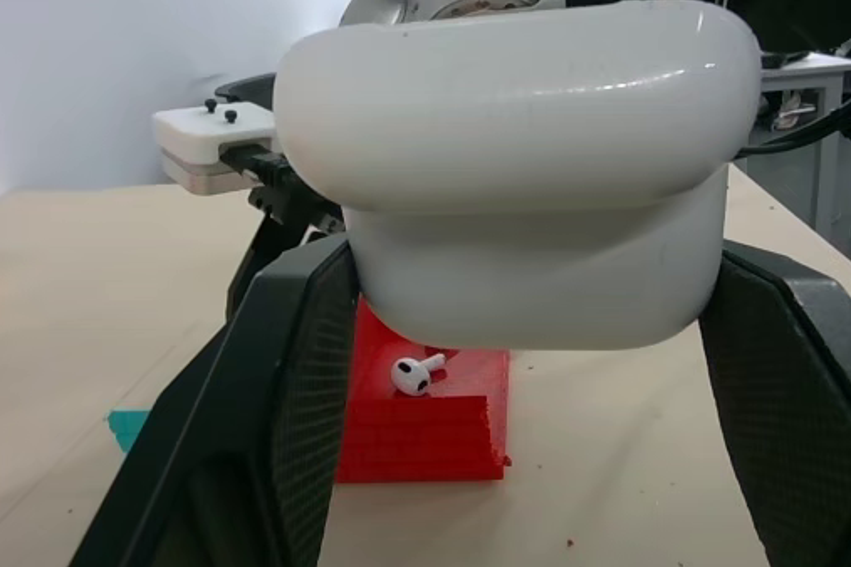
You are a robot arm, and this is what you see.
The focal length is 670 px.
estimated width of the case = 4.6 centimeters
